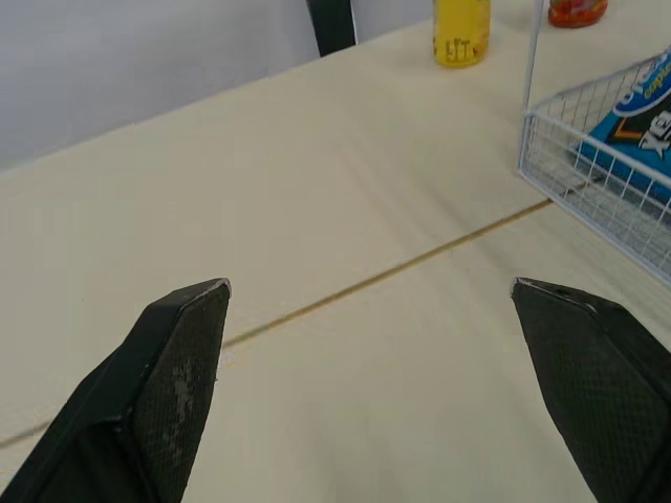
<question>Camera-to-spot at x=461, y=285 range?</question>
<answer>The depth is 25.7 cm.</answer>
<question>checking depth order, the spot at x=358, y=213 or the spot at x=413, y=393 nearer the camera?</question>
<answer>The spot at x=413, y=393, it seems.</answer>
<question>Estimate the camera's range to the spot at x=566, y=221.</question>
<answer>27.8 cm from the camera.</answer>
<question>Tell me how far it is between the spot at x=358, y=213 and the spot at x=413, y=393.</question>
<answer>I get 15.1 cm.</answer>
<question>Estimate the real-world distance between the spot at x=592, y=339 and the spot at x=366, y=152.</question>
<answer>That's roughly 32.3 cm.</answer>
